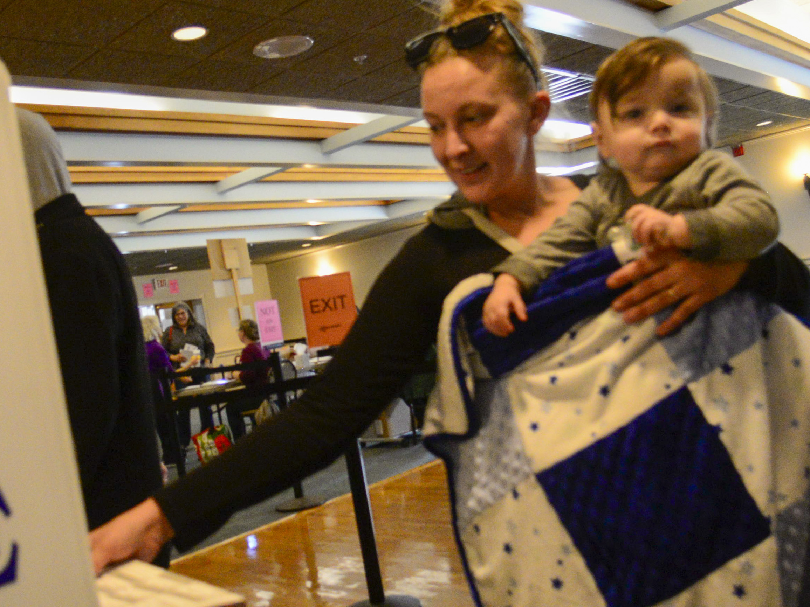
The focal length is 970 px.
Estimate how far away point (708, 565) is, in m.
0.959
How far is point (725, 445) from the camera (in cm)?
95.6
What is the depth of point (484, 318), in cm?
101.0
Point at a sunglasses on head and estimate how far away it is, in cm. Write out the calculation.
Pixel: (471, 40)
Opposite edges: (406, 43), (524, 41)
Apparent size = √((524 - 406)² + (43 - 41)²) = 118 px
True size ≈ 13.2 cm
Depth = focal length · true size / apparent size = 970 · 13.2 / 118 = 108.5 cm
